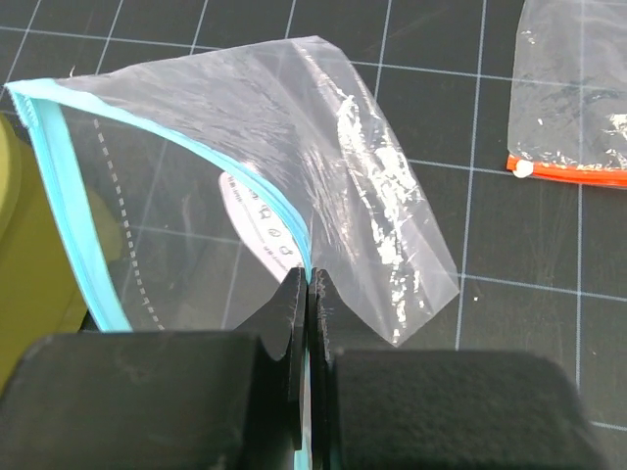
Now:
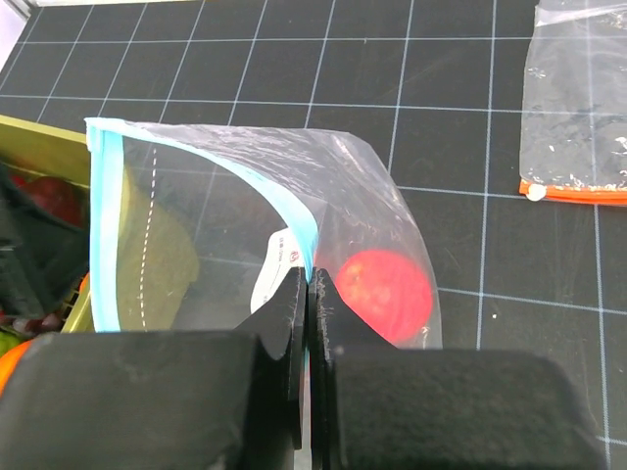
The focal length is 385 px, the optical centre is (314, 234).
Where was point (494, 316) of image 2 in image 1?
[475, 299]
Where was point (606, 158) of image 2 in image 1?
[595, 135]
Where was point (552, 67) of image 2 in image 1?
[545, 31]
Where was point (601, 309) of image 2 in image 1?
[579, 292]
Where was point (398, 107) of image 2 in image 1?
[380, 65]
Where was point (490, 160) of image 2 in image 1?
[477, 131]
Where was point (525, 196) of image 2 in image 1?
[512, 172]
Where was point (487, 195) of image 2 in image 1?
[473, 169]
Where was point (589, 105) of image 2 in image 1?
[581, 77]
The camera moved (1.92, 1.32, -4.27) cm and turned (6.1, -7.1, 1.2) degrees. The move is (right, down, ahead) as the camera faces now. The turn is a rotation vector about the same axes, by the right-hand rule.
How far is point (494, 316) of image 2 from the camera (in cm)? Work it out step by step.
Match in image 1: (475, 299)
Lens distortion: small
Corrected for the turn = (475, 299) rotated by (-6.1, 7.1, -1.2) degrees = (541, 344)
Shift in x = 541 - 494 = 47 px
Pixels from centre = 541 - 314 = 227 px
Depth = (focal length * move right - pixels from centre * move ahead) / shift = (385 * 1.92 - 227 * (-4.27)) / 47 = (739.2 - (-969.29)) / 47 = 1708.49 / 47 = 36.4 cm
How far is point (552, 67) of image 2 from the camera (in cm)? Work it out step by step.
Match in image 1: (545, 31)
Lens distortion: small
Corrected for the turn = (545, 31) rotated by (-6.1, 7.1, -1.2) degrees = (597, 61)
Shift in x = 597 - 552 = 45 px
Pixels from centre = 597 - 314 = 283 px
Depth = (focal length * move right - pixels from centre * move ahead) / shift = (385 * 1.92 - 283 * (-4.27)) / 45 = (739.2 - (-1208.41)) / 45 = 1947.61 / 45 = 43.3 cm
